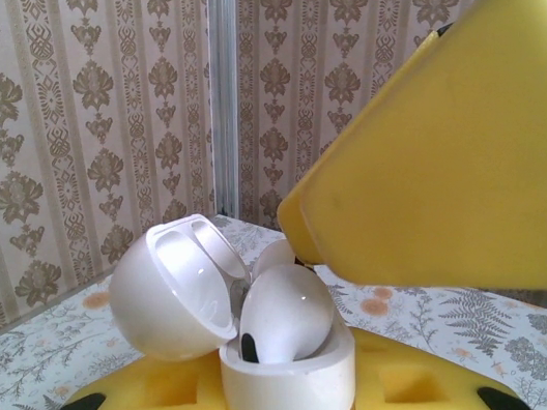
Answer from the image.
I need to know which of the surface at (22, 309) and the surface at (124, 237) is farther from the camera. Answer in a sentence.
The surface at (124, 237) is the farther one.
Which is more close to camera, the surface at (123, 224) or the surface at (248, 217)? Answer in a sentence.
That's the surface at (123, 224).
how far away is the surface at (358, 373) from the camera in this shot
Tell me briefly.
6.6cm or so.
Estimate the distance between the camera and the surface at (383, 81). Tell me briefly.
67.5cm, roughly.
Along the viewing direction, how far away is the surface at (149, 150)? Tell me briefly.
Roughly 73.3cm.
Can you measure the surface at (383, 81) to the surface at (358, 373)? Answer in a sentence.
I'd say 67.6cm.
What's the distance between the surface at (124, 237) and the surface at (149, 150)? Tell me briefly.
Somewhere around 16.2cm.
